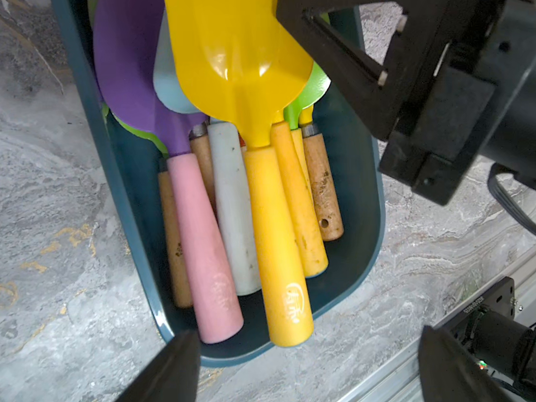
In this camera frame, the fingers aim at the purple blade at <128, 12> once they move up.
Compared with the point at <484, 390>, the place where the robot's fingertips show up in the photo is higher.
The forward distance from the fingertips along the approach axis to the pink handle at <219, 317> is 6.2 cm.
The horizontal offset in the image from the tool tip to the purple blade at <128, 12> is 9.1 cm to the left.
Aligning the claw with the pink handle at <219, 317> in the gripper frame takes 5.0 cm to the left and 6.8 cm down.
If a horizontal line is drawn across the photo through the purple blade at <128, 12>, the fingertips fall below it.
